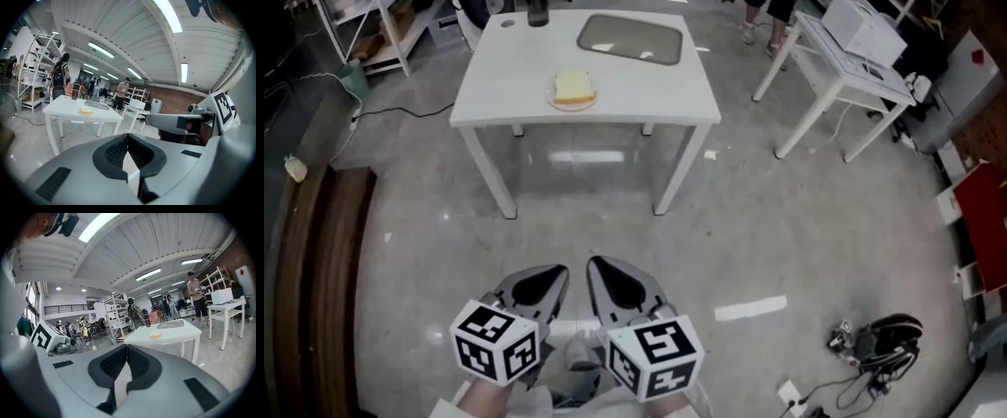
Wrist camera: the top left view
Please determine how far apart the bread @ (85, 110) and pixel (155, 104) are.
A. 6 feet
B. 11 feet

B

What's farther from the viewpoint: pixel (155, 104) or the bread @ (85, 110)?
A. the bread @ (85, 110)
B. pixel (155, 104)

B

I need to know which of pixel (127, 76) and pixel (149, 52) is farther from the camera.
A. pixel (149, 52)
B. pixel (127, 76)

B

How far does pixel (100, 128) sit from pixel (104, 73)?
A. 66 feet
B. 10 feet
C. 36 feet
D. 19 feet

D

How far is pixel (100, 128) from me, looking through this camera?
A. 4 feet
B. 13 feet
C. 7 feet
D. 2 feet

A

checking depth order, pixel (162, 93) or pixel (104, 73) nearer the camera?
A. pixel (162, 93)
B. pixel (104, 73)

A

